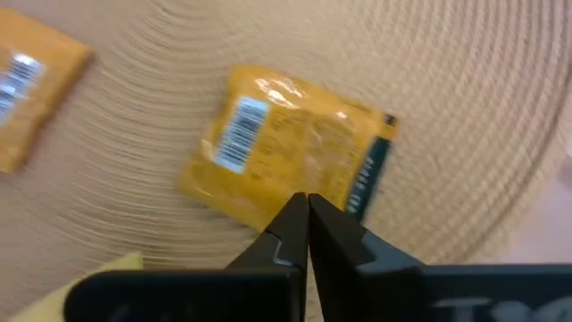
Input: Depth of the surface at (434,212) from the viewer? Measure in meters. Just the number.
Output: 0.121
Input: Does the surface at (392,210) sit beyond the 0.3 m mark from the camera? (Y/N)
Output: N
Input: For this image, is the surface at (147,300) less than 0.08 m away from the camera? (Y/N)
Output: Y
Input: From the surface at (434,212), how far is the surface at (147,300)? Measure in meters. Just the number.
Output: 0.118
